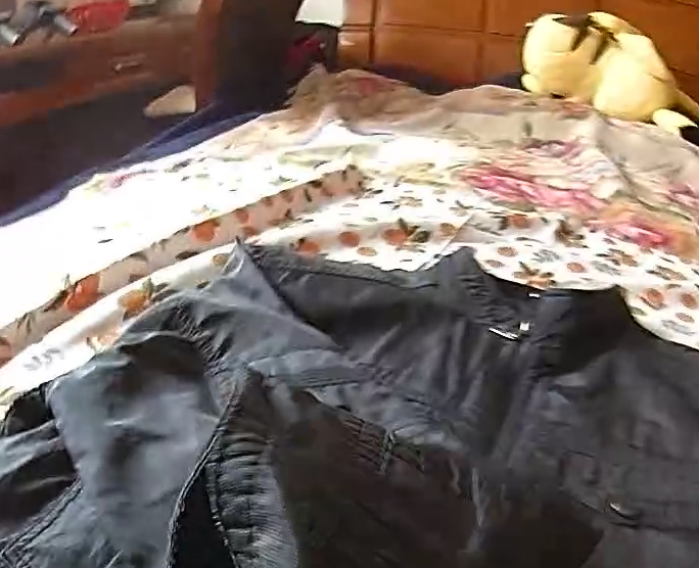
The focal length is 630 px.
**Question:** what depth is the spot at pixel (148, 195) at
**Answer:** Approx. 31.5 inches.

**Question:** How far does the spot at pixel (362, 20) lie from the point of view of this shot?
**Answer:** Approx. 69.9 inches.

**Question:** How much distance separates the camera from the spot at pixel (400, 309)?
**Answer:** Approx. 18.6 inches.

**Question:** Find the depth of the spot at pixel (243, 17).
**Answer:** Approx. 51.0 inches.

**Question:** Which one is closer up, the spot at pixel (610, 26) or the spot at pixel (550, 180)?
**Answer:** The spot at pixel (550, 180).

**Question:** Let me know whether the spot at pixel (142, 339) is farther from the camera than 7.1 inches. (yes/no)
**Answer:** Yes.

